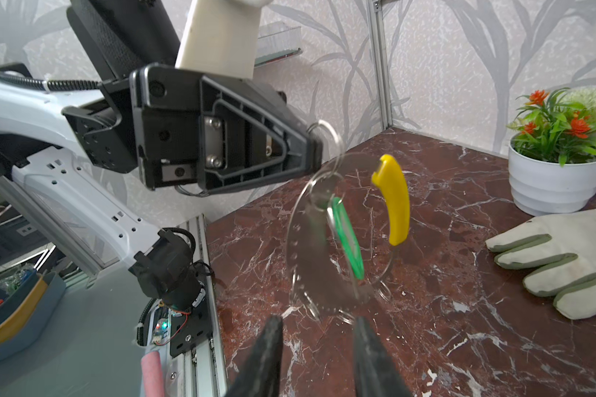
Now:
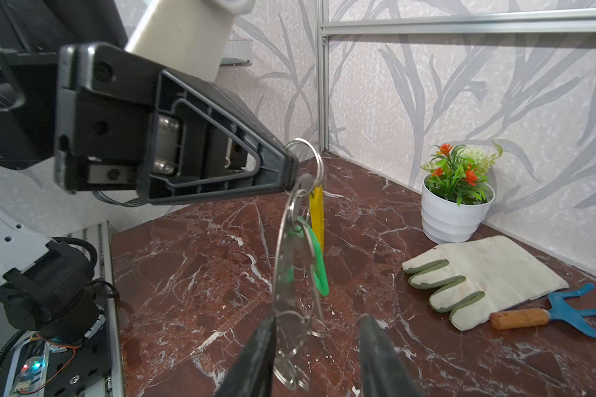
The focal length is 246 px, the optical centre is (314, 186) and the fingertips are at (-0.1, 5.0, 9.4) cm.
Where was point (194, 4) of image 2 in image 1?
[222, 8]
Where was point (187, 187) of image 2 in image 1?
[232, 177]
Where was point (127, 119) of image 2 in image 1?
[182, 125]
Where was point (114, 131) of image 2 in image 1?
[174, 136]
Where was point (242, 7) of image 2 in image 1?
out of view
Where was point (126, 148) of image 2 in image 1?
[184, 149]
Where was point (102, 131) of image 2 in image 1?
[165, 137]
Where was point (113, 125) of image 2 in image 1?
[173, 131]
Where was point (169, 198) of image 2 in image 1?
[220, 188]
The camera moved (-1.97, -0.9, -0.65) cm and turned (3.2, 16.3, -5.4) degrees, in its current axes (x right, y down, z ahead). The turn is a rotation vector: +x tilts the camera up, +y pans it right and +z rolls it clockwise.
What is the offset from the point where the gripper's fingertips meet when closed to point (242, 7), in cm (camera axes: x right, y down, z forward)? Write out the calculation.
Same point in image 1: out of view, so can't triangulate
Estimated depth ≈ 14.1 cm
Right of the camera ≈ -4.1 cm
Down from the camera ≈ -9.7 cm
From the fingertips = (right, down, depth) - fingertips = (-4.1, -9.7, 14.1) - (-0.1, 5.0, 9.4) = (-4.0, -14.7, 4.7) cm
Between the fingers? no
